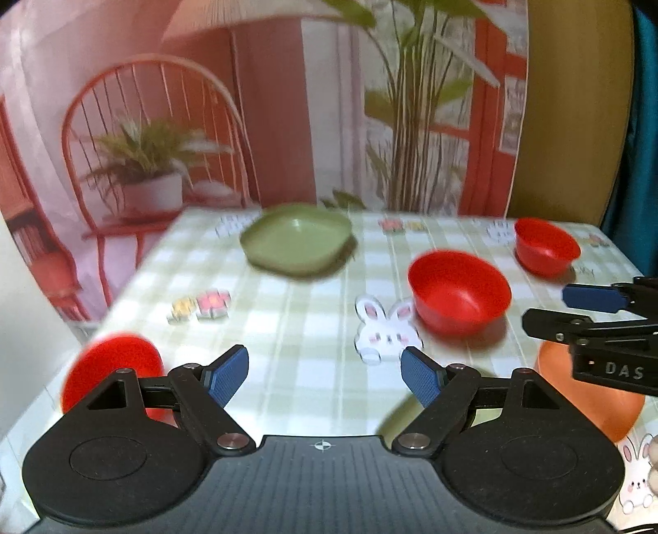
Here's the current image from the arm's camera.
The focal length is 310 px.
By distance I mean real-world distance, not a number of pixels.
[INFO] Distance (the spot at pixel [355, 45], the spot at pixel [234, 229]): 37.6 centimetres
[INFO] Distance (the spot at pixel [404, 409], the spot at pixel [265, 43]): 53.2 centimetres
[INFO] Distance (the spot at pixel [216, 292], the spot at pixel [233, 47]): 38.8 centimetres
[INFO] camera-to-spot at pixel [265, 43] distance: 37.8 centimetres
[INFO] the spot at pixel [234, 229] z-depth: 52.1 centimetres
[INFO] camera range to the spot at pixel [355, 45]: 38.5 centimetres
[INFO] distance from camera to the spot at pixel [233, 47]: 37.7 centimetres
[INFO] the spot at pixel [216, 292] to the spot at pixel [404, 409] depth separation: 13.3 centimetres
